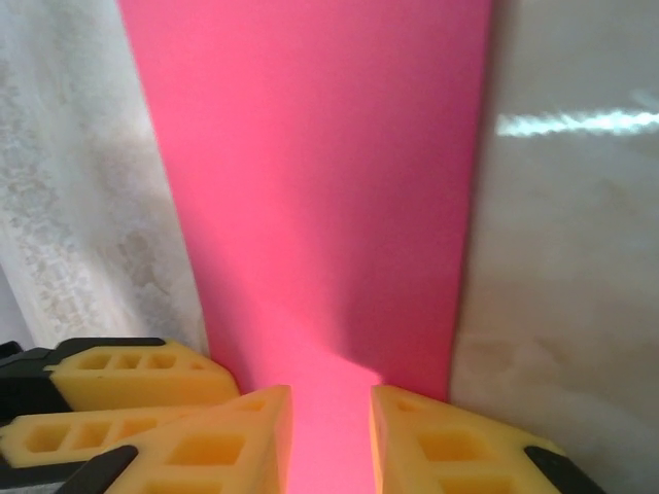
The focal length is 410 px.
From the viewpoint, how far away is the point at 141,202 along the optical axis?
0.502 feet

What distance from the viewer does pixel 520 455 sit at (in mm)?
61

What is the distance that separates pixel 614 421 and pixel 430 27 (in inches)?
2.61

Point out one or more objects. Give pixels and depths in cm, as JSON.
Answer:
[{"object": "paper", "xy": [320, 175], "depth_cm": 8.8}]

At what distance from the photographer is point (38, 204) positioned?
0.267 m

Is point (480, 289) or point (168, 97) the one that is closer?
point (480, 289)

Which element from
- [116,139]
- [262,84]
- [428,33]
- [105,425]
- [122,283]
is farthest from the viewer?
[122,283]

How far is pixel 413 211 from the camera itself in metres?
0.075

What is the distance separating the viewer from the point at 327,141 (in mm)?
84

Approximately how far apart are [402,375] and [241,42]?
0.081 m

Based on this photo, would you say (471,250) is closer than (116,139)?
Yes

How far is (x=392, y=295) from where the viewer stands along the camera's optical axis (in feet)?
0.270

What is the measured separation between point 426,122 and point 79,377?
0.440 ft

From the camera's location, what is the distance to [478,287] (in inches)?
2.74

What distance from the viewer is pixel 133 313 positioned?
0.206m

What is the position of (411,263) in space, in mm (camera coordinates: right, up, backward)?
(16, -2, -79)

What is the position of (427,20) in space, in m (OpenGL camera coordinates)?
(0.015, 0.035, -0.061)

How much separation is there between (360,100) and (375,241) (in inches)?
1.08
